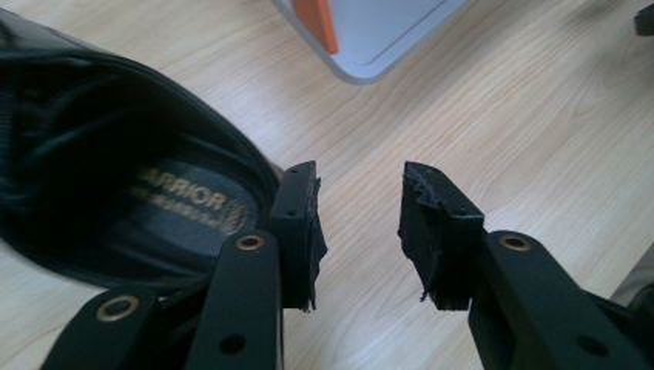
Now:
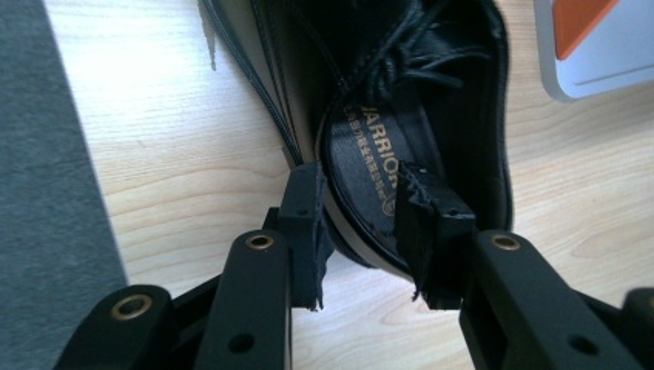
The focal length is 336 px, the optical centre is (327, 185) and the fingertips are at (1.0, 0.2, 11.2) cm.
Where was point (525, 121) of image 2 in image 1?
[342, 121]
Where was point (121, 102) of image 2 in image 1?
out of view
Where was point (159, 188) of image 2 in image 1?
out of view
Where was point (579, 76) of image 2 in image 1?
[365, 56]
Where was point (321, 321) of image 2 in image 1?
out of view
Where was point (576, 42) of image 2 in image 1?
[328, 34]
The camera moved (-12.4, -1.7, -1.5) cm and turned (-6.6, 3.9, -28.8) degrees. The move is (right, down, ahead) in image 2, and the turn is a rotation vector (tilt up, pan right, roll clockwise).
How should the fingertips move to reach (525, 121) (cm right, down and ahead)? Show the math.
Same point in image 1: (342, 121)
Lens distortion: small
With the camera's turn undone = (342, 121) rotated by (6.6, -3.9, 28.8) degrees = (359, 92)
Disparity in x = 359 - 525 = -166 px
Pixels from centre = 359 - 327 = 32 px
Depth = (focal length · move right - pixels from centre · move ahead) / disparity = (336 · (-12.4) - 32 · (-1.5)) / (-166) = (-4166.4 - (-48)) / (-166) = -4118.4 / (-166) = 24.8 cm
Right of the camera ≈ 14.8 cm
Down from the camera ≈ -4.8 cm
Offset = (right, down, depth) - fingertips = (14.8, -4.8, 24.8) - (1.0, 0.2, 11.2) = (13.8, -5.0, 13.6) cm
Would closing now pinch that exact spot? no
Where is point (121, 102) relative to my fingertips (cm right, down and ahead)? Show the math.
Same point in image 1: out of view, so can't triangulate
Estimated depth ≈ 17.1 cm
Right of the camera = (x - centre x) · depth / focal length = (121 - 327) · 17.1 / 336 = -10.5 cm
Down from the camera = (y - centre y) · depth / focal length = (102 - 185) · 17.1 / 336 = -4.2 cm
Offset = (right, down, depth) - fingertips = (-10.5, -4.2, 17.1) - (1.0, 0.2, 11.2) = (-11.5, -4.4, 5.9) cm
Would closing now pinch that exact spot? no
